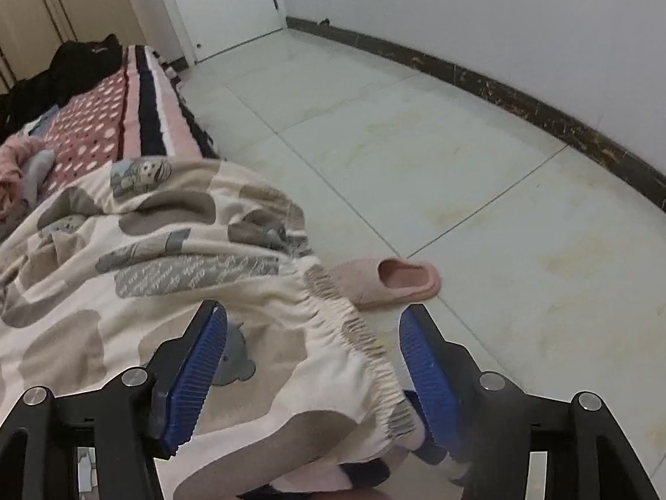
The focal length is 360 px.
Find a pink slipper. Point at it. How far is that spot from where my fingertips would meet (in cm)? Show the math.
Where the fingertips would meet: at (312, 316), depth ≈ 12.9 cm
Pink slipper: at (387, 282), depth ≈ 77.8 cm
Ahead = object depth - fingertip depth = 77.8 - 12.9 = 64.9 cm
Right of the fingertips ≈ 17.3 cm
Down from the fingertips ≈ 10.8 cm
Straight-line distance = sqrt(ahead^2 + right^2 + down^2) = sqrt(64.9^2 + 17.3^2 + 10.8^2) = 68.0 cm
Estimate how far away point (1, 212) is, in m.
0.373
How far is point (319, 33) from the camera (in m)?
2.304
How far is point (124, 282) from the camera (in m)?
0.233
